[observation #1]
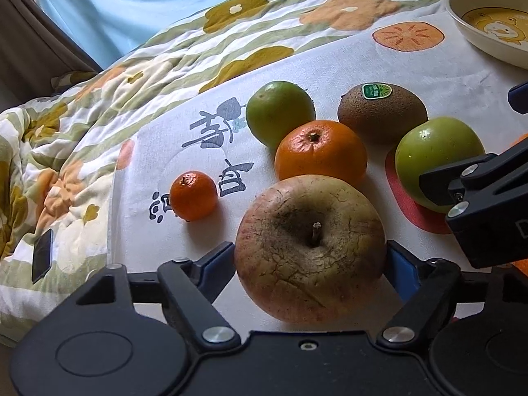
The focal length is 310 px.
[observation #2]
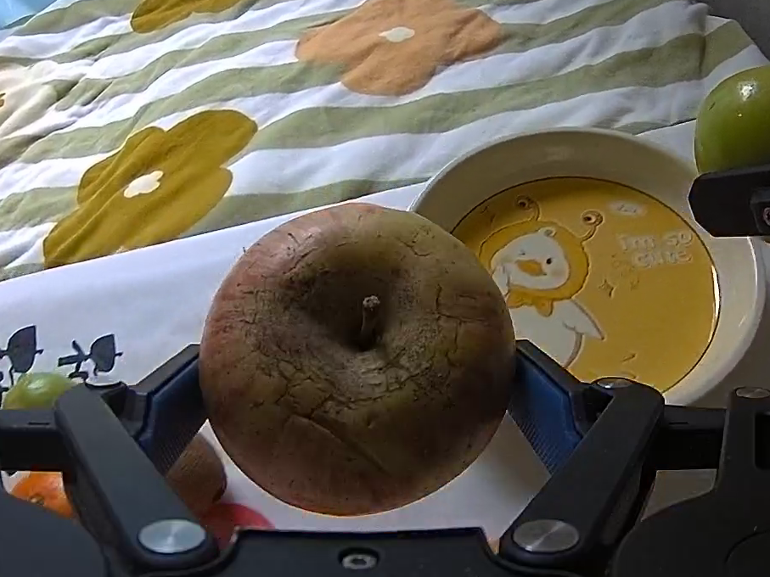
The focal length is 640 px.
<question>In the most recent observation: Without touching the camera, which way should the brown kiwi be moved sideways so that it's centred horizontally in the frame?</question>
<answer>right</answer>
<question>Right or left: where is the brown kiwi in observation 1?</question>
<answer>right</answer>
